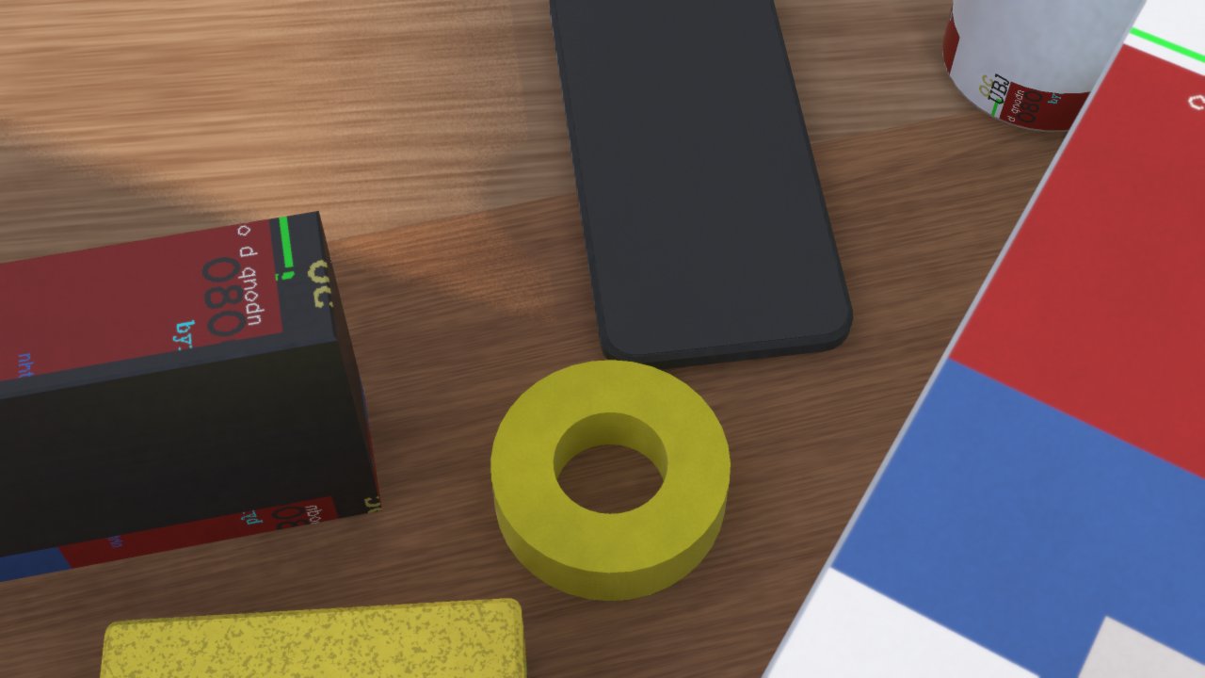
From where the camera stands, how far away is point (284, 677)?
1.281 feet

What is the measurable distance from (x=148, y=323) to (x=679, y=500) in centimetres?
15.0

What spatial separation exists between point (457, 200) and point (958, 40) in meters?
0.173

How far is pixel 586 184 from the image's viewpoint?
1.672 ft

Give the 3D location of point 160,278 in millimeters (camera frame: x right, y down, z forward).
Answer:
(-108, -15, 387)

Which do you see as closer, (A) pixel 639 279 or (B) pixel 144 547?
(B) pixel 144 547

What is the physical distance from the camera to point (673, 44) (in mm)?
542

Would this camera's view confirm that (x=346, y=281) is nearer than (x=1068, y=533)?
No

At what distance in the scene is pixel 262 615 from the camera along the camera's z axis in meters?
0.400

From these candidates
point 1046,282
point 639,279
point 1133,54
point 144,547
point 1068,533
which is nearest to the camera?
point 1068,533

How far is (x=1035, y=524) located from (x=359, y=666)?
221mm

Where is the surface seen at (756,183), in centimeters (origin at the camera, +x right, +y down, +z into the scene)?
(4.9, -5.0, 51.0)

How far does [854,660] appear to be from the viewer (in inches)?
7.99

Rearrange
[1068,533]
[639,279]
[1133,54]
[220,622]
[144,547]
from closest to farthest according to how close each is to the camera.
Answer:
[1068,533] → [1133,54] → [220,622] → [144,547] → [639,279]

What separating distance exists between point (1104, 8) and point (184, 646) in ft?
1.051

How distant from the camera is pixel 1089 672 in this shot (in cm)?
20.2

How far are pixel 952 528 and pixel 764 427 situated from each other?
258mm

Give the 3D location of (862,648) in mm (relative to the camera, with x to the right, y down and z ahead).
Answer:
(33, 40, 204)

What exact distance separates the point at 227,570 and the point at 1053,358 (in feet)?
0.932

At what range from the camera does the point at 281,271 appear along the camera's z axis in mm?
388

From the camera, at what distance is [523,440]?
1.467 feet

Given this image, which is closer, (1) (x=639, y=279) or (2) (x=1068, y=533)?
(2) (x=1068, y=533)

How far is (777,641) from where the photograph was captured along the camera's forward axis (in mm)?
435
